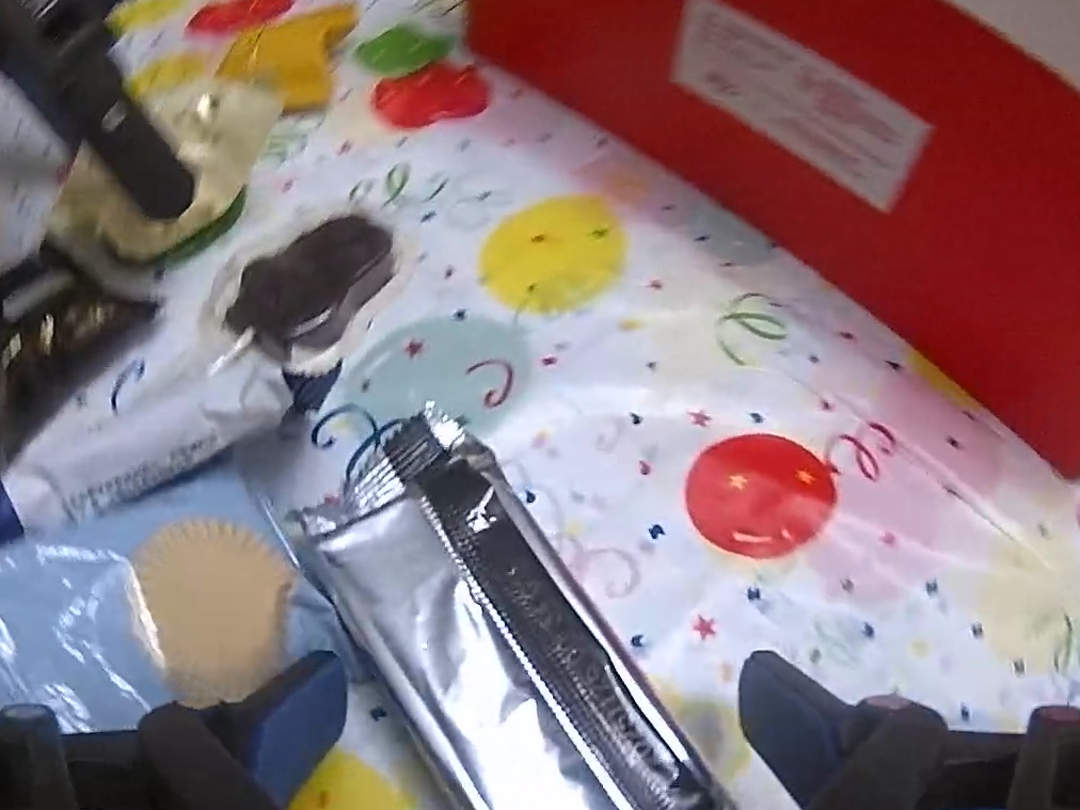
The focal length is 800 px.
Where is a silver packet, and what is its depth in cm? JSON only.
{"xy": [537, 723], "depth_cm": 14.0}
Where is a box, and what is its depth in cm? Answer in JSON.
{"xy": [946, 101], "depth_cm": 16.8}
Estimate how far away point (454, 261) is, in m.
0.233
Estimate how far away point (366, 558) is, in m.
0.162
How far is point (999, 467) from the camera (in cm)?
21.4
